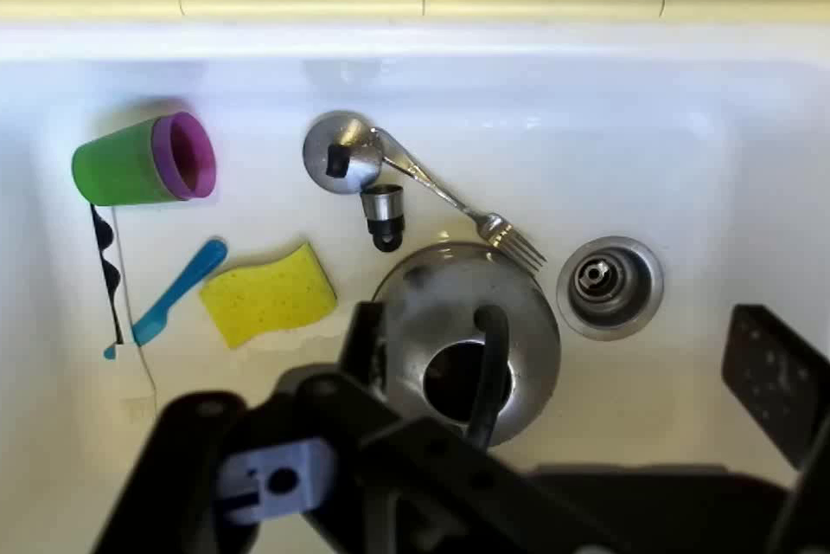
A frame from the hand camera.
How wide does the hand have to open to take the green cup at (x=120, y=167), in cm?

6.7

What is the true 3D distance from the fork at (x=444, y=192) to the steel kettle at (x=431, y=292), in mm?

104

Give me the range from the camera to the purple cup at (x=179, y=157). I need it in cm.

55.4

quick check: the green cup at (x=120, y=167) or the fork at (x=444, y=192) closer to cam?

green cup

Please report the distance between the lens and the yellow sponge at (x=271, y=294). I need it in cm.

61.1

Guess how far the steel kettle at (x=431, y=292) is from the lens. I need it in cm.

56.2

